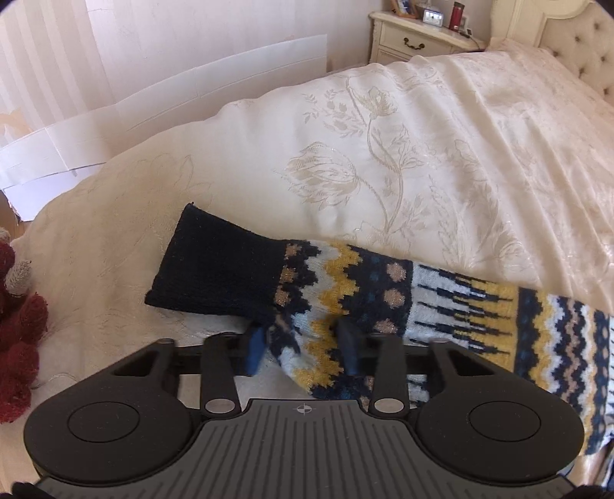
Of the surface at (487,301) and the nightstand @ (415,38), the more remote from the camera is the nightstand @ (415,38).
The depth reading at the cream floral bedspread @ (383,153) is 208 mm.
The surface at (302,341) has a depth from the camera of 141 mm.
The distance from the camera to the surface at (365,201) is 189 mm.
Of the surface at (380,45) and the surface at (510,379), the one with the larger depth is the surface at (380,45).
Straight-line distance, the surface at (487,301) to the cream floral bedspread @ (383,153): 134 mm.
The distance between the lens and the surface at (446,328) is 148 mm.
